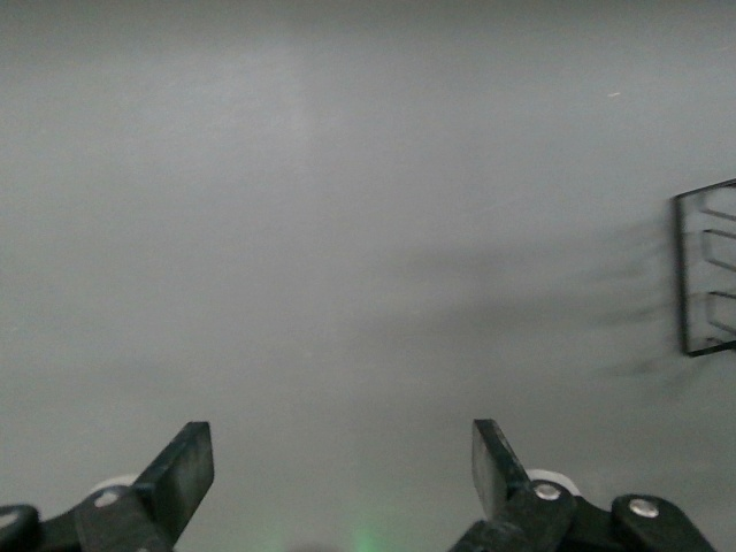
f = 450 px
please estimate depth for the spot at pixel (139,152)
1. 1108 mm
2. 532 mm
2. 532 mm

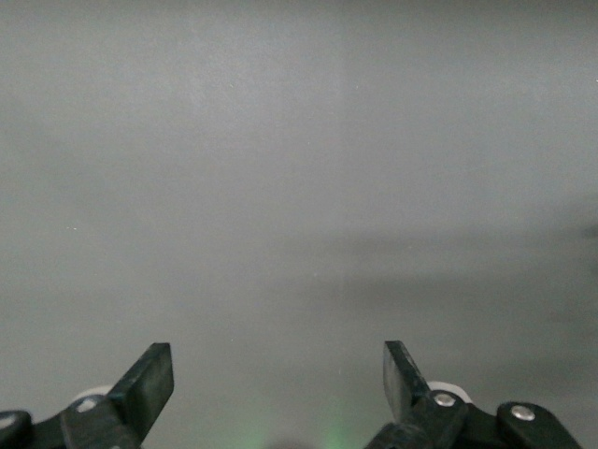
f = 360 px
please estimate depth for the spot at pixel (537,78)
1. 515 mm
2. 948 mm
1. 515 mm

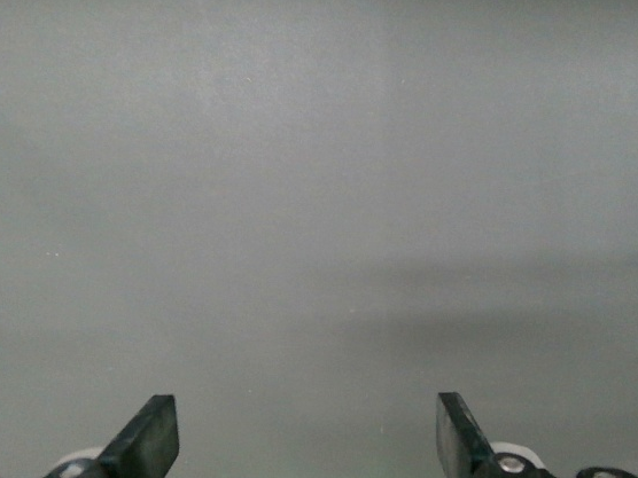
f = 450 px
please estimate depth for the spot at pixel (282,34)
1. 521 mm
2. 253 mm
1. 521 mm

